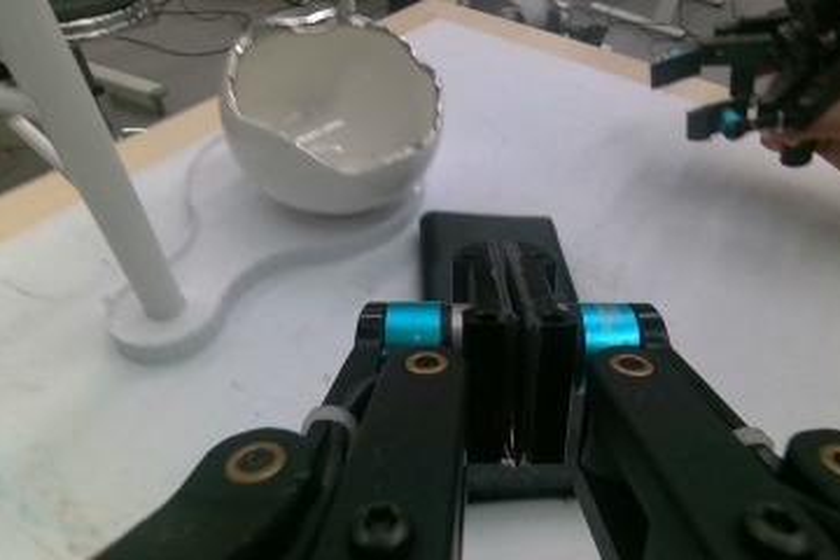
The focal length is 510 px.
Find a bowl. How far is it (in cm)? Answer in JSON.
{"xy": [330, 87], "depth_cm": 35.3}
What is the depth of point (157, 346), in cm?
26.0
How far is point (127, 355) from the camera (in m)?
0.265
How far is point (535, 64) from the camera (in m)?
0.569
